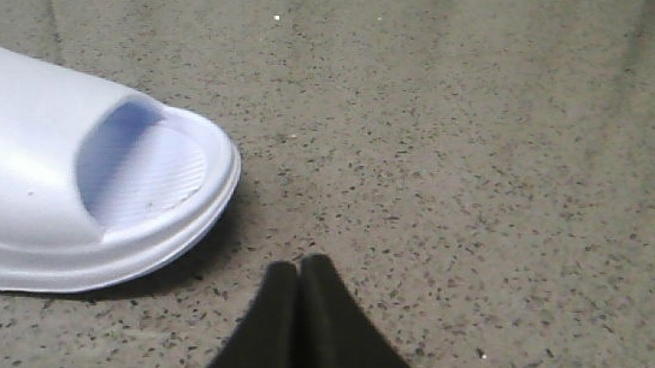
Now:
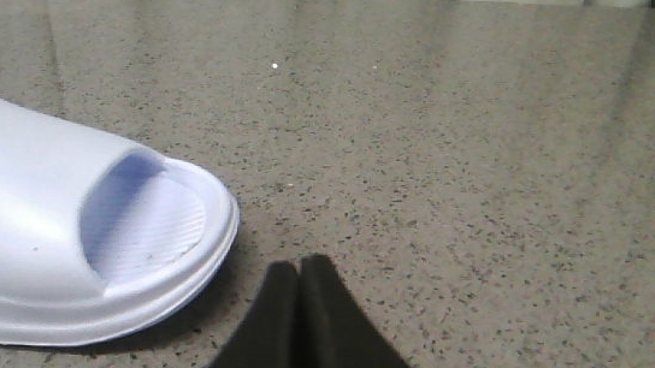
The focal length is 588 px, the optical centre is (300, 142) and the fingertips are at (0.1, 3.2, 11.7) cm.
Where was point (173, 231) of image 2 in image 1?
[173, 179]
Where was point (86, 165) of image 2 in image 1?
[82, 112]
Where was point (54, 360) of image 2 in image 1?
[53, 306]
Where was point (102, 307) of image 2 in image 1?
[101, 253]
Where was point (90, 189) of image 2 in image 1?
[87, 136]
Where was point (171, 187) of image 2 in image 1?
[171, 136]
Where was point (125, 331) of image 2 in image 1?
[125, 277]
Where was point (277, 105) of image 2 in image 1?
[279, 56]
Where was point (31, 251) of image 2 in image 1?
[27, 197]
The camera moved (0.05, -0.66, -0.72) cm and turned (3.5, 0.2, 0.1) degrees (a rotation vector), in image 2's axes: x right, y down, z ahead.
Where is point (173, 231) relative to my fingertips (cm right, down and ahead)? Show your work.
Same point in image 1: (173, 179)
Lens distortion: small
With the camera's turn undone = (173, 179) rotated by (-3.5, -0.2, -0.1) degrees = (170, 216)
Disparity in y = 216 − 231 = -15 px
Pixels from centre = 216 − 142 = 74 px
Depth = (focal length × move down − pixels from centre × move ahead) / disparity = (588 × (-0.66) − 74 × (-0.72)) / (-15) = (-388.08 − (-53.28)) / (-15) = -334.8 / (-15) = 22.3 cm
Right of the camera = (x − centre x) × depth / focal length = (173 − 300) × 22.3 / 588 = -4.8 cm
Down from the camera = (y − centre y) × depth / focal length = (231 − 142) × 22.3 / 588 = 3.4 cm
From the fingertips = (right, down, depth) − fingertips = (-4.8, 3.4, 22.3) − (0.1, 3.2, 11.7) = (-4.9, 0.2, 10.6) cm
Between the fingers? no
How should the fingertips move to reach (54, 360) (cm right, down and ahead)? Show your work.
Same point in image 1: (53, 306)
Lens distortion: small, but there's too little parallax to triangulate reliably
Estimated depth ≈ 19.2 cm
Right of the camera ≈ -7.9 cm
Down from the camera ≈ 7.0 cm
From the fingertips = (right, down, depth) − fingertips = (-7.9, 7.0, 19.2) − (0.1, 3.2, 11.7) = (-8.0, 3.8, 7.5) cm
Between the fingers? no
